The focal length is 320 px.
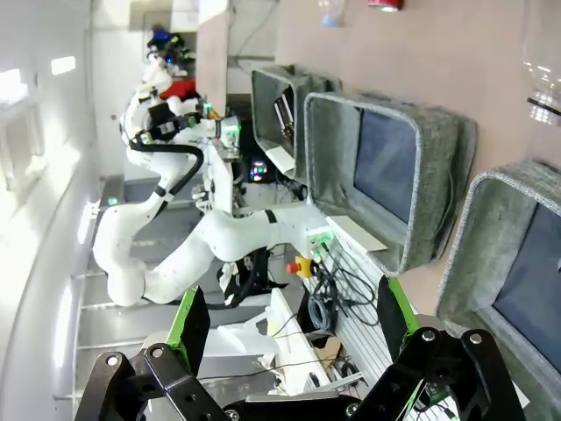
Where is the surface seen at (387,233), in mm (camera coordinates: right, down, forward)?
(181, 27, 521)

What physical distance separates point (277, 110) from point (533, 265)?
712 millimetres

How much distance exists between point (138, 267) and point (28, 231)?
248.5 centimetres

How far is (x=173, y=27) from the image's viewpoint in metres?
4.768

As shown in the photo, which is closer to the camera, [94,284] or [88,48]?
[94,284]

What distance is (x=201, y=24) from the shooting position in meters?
2.280

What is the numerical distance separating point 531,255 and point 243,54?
179.6 cm

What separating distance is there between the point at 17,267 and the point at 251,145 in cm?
222.4

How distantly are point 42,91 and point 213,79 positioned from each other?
2444 mm

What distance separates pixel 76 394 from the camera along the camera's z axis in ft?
7.664

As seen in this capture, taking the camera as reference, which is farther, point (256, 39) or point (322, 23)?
point (256, 39)

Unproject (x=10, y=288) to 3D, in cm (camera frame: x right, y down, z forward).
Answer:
(-214.3, 56.7, 183.5)

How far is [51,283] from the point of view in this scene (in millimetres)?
2713

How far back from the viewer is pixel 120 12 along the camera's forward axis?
419.6 cm

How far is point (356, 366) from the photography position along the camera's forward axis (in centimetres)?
96.7

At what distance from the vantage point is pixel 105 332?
3.164 metres

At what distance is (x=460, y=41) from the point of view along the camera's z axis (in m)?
0.328

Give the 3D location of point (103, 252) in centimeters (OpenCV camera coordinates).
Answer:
(-48.4, 9.4, 77.8)

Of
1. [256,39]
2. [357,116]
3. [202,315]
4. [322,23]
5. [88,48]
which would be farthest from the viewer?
[88,48]

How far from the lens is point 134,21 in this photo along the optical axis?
440.6 cm

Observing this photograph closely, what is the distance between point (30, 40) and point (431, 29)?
3741 millimetres

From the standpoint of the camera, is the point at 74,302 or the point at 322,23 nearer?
the point at 322,23

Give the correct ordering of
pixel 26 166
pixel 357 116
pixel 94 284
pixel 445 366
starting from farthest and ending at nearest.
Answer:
pixel 94 284, pixel 26 166, pixel 357 116, pixel 445 366
